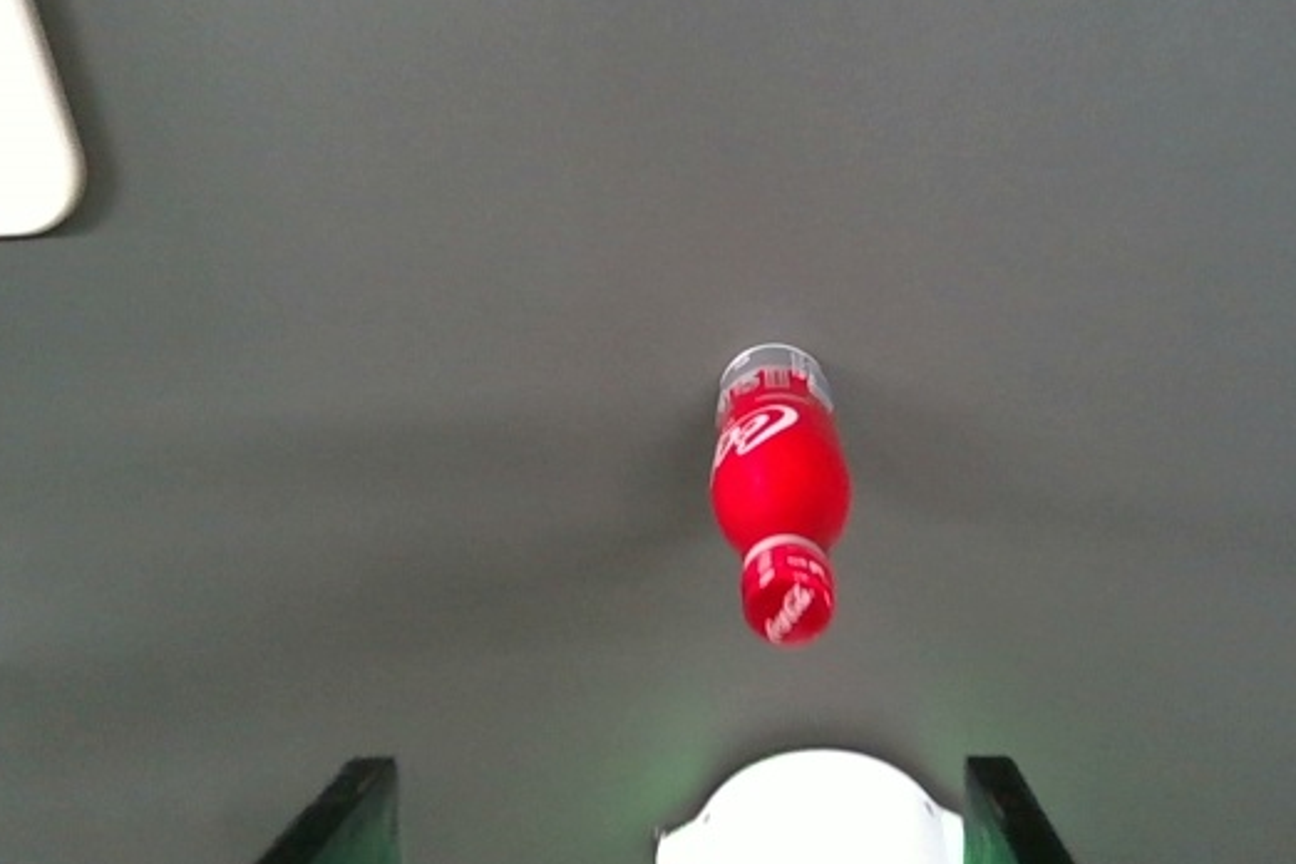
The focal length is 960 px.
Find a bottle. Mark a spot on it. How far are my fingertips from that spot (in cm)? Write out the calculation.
Where the fingertips would meet: pixel (671, 774), depth ≈ 15.5 cm
Bottle: pixel (778, 475), depth ≈ 34.2 cm
Ahead = object depth - fingertip depth = 34.2 - 15.5 = 18.7 cm
Right of the fingertips ≈ 2.7 cm
Down from the fingertips ≈ -4.3 cm
Distance = √(ahead² + right² + down²) = √(18.7² + 2.7² + (-4.3)²) = 19.4 cm
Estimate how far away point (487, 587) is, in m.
0.535
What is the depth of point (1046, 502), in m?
0.510
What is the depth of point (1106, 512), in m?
0.513
